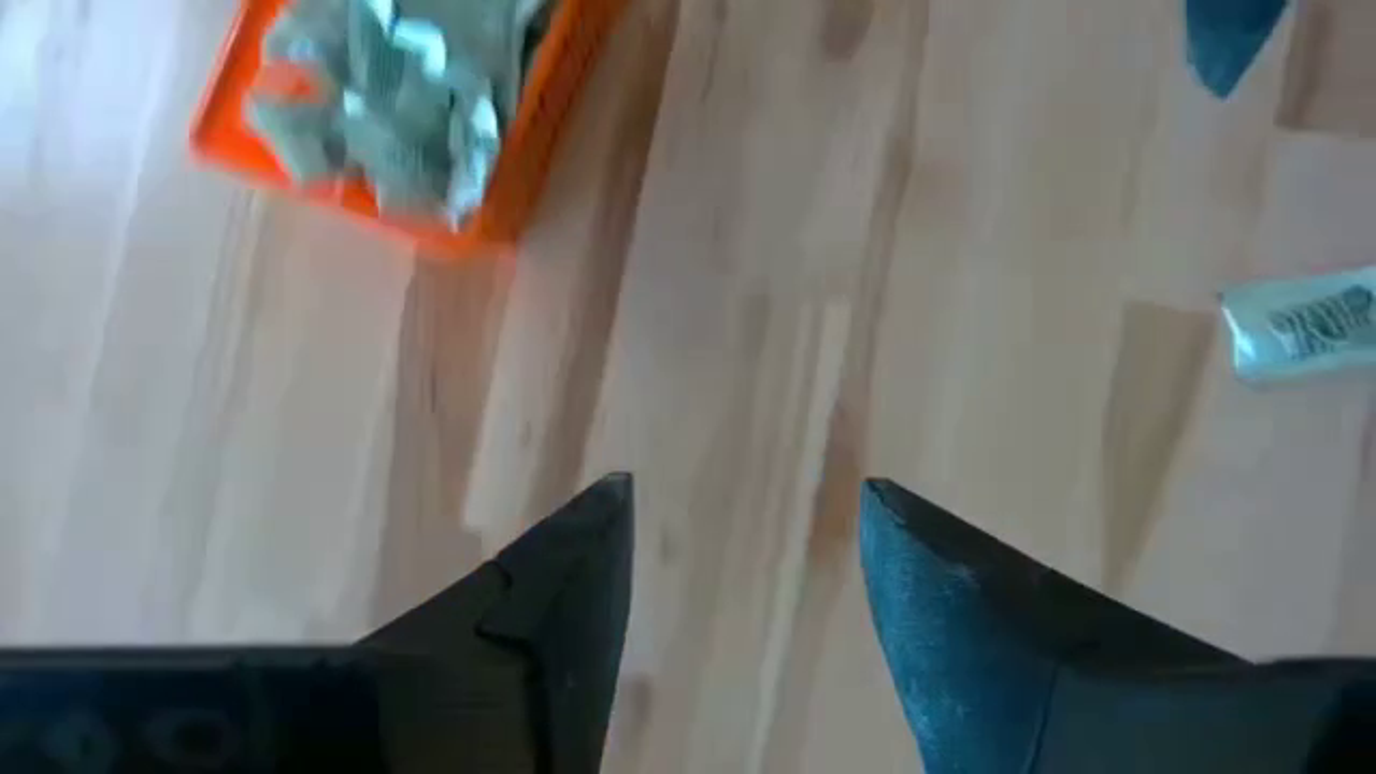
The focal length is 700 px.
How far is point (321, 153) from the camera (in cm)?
23.5
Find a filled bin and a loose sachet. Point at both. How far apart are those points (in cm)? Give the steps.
Filled bin: pixel (409, 108), depth ≈ 23.2 cm
Loose sachet: pixel (1301, 325), depth ≈ 23.9 cm
Gap in the image plane ≈ 31.5 cm
Depth gap = 23.9 - 23.2 = 0.7 cm
Total distance = sqrt(gap in the image plane^2 + depth gap^2) = sqrt(31.5^2 + 0.7^2) = 31.5 cm
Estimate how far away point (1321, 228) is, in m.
0.241
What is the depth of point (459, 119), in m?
0.228
